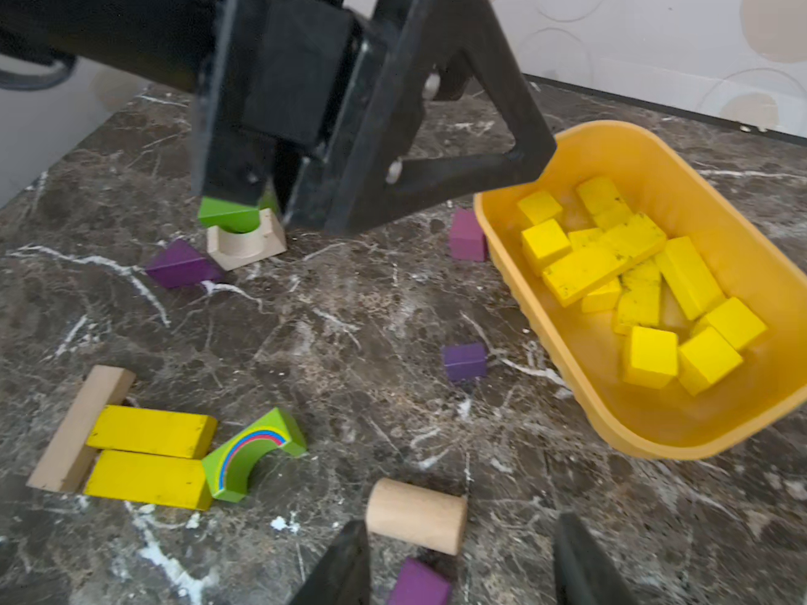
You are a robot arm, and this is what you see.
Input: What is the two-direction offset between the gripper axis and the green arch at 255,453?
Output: left: 14.9 centimetres and down: 13.7 centimetres
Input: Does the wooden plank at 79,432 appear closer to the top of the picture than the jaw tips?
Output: yes
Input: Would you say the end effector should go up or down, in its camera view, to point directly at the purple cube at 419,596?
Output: down
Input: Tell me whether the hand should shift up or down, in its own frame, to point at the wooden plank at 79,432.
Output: down
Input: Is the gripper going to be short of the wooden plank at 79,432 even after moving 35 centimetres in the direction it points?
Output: no
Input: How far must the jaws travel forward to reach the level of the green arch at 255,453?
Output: 15.8 centimetres
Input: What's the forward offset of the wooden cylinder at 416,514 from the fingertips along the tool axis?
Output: 11.1 centimetres
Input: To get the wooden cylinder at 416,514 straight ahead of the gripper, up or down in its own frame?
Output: down
